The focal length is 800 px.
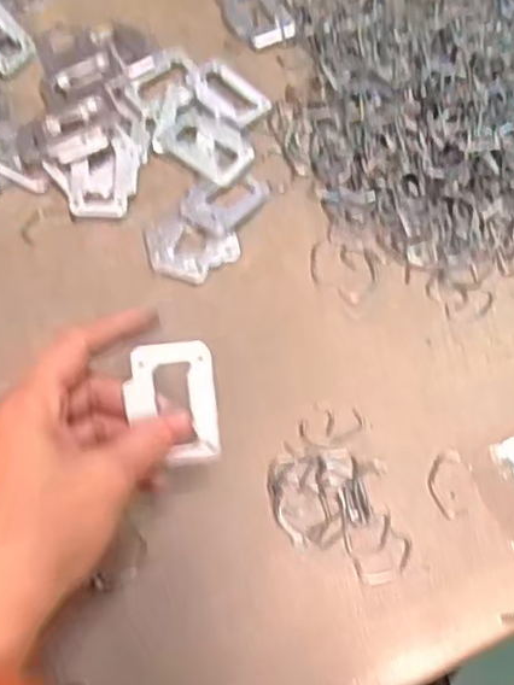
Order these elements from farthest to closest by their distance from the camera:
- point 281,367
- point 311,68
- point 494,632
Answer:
point 311,68, point 281,367, point 494,632

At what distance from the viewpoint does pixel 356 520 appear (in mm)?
397

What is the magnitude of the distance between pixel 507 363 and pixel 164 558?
0.217 m

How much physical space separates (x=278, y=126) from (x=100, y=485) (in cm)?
30.3

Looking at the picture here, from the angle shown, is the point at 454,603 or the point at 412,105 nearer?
the point at 454,603

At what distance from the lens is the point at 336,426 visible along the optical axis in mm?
422

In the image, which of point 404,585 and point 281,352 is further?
point 281,352

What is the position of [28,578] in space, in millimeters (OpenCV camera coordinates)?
(-79, 81, 269)

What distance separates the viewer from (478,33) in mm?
529

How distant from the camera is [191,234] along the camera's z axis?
0.472 meters

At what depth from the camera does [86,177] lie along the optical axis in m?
0.482

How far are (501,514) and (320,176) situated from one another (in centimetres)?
22.9

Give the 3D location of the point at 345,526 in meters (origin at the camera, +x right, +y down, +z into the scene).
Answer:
(0.045, 0.093, 0.395)

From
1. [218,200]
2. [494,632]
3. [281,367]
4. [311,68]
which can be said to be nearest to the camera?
[494,632]

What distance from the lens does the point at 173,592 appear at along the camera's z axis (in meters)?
0.378

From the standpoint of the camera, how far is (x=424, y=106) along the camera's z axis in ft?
1.651

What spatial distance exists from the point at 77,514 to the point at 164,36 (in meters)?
0.375

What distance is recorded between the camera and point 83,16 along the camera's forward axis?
1.851 feet

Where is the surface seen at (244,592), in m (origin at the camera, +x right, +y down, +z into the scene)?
(-0.006, 0.122, 0.379)

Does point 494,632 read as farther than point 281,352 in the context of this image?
No

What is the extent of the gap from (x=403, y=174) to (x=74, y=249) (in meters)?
0.200

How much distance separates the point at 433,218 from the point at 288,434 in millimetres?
163

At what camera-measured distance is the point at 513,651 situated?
110.7 cm
